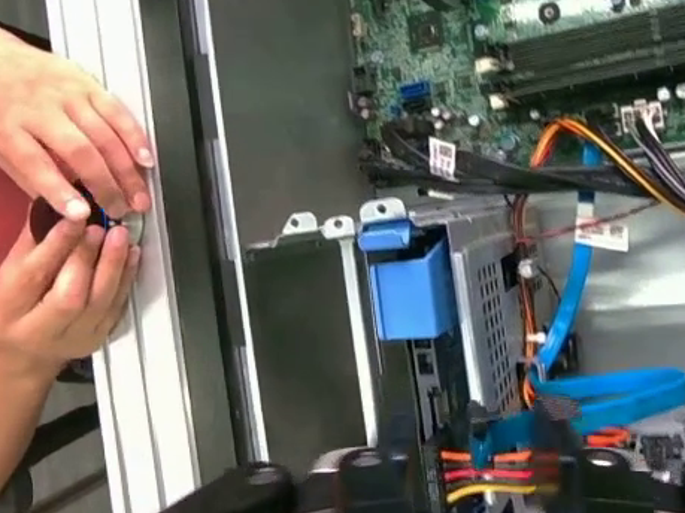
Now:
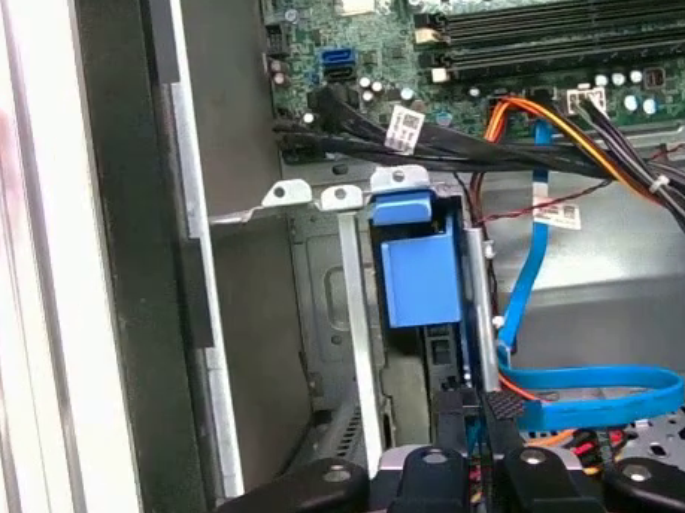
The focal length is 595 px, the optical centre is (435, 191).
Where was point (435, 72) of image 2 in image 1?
[492, 99]
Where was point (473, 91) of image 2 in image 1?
[533, 114]
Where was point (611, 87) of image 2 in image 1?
[677, 100]
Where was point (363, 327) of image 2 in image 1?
[362, 338]
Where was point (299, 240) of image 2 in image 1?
hidden
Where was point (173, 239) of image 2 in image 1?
[215, 260]
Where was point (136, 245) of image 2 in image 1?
[189, 264]
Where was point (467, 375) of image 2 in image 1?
[448, 385]
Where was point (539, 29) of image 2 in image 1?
[600, 47]
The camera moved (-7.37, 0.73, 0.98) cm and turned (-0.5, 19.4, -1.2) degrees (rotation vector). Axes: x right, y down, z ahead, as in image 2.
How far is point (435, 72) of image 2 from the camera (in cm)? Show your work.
Match in image 1: (492, 99)
Lens distortion: small
Without the rotation = (492, 99) rotated by (0.5, -19.4, 1.2) degrees = (289, 90)
Parallax in x = 289 − 435 = -146 px
Pixels from centre = 289 − 435 = -146 px
Depth = (focal length × move right − pixels from centre × move ahead) / parallax = (595 × (-7.37) − (-146) × 0.98) / (-146) = (-4385.15 − (-143.08)) / (-146) = -4242.07 / (-146) = 29.1 cm
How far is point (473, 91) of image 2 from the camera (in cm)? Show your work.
Match in image 1: (533, 114)
Lens distortion: small
Without the rotation = (533, 114) rotated by (0.5, -19.4, 1.2) degrees = (331, 108)
Parallax in x = 331 − 473 = -142 px
Pixels from centre = 331 − 435 = -104 px
Depth = (focal length × move right − pixels from centre × move ahead) / parallax = (595 × (-7.37) − (-104) × 0.98) / (-142) = (-4385.15 − (-101.92)) / (-142) = -4283.23 / (-142) = 30.2 cm
